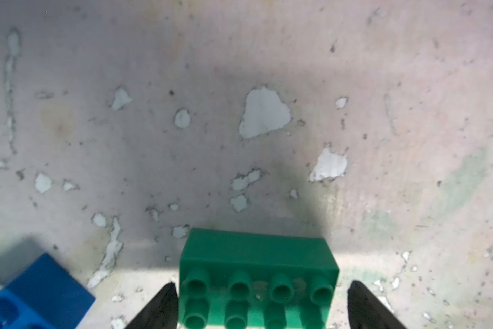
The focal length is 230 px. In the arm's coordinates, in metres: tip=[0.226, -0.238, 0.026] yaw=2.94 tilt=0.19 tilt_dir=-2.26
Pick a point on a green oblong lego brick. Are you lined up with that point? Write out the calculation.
Green oblong lego brick: at (258, 278)
Where the gripper would land: (262, 285)
Gap right in the picture: about -0.003 m
Gap up in the picture: about 0.008 m
Picture right, in the arm's axes = (cos(yaw), sin(yaw)) = (cos(2.94), sin(2.94)) = (-0.980, 0.200)
Picture up, in the arm's axes = (-sin(yaw), cos(yaw)) = (-0.200, -0.980)
Move = gap right * picture right + gap up * picture up = -0.003 * (-0.980, 0.200) + 0.008 * (-0.200, -0.980) = (0.001, -0.008) m
New position = tip + move = (0.226, -0.238) + (0.001, -0.008) = (0.227, -0.246) m
Length of the move = sqrt(0.001^2 + (-0.008)^2) = 0.008 m
Lined up (within 0.02 m)? 0.008 < 0.02, so yes
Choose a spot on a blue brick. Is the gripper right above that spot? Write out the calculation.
Blue brick: at (23, 300)
Where the gripper would land: (262, 285)
Gap right in the picture: about -0.093 m
Gap up in the picture: about 0.001 m
Picture right, in the arm's axes = (cos(yaw), sin(yaw)) = (cos(2.94), sin(2.94)) = (-0.980, 0.200)
Picture up, in the arm's axes = (-sin(yaw), cos(yaw)) = (-0.200, -0.980)
Move = gap right * picture right + gap up * picture up = -0.093 * (-0.980, 0.200) + 0.001 * (-0.200, -0.980) = (0.091, -0.020) m
New position = tip + move = (0.226, -0.238) + (0.091, -0.020) = (0.317, -0.258) m
Length of the move = sqrt(0.091^2 + (-0.020)^2) = 0.093 m
Lined up (within 0.02 m)? 0.093 >= 0.02, so no
